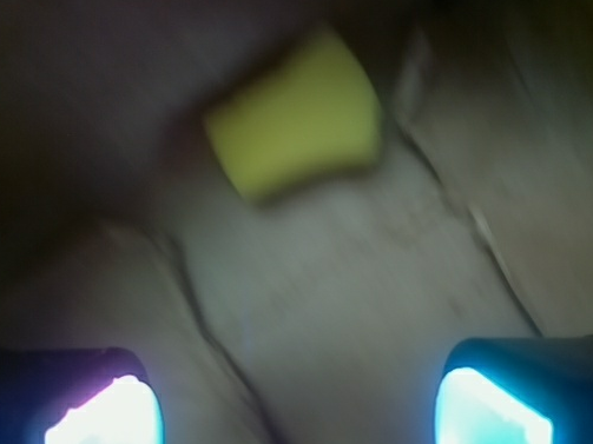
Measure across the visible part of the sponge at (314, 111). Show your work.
Real span ≈ 5.7 cm
Edges: (218, 160), (370, 84)
Span in pixels = sqrt((370 - 218)^2 + (160 - 84)^2) = 170 px
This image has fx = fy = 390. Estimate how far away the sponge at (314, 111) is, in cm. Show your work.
Distance from the camera = focal length * real span / span in pixels = 390 * 5.7 / 170 = 13.1 cm
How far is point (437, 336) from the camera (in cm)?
14.3
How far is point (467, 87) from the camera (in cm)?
15.2
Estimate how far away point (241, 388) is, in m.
0.140
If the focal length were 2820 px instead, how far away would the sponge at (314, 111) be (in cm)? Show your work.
Distance from the camera = focal length * real span / span in pixels = 2820 * 5.7 / 170 = 94.6 cm
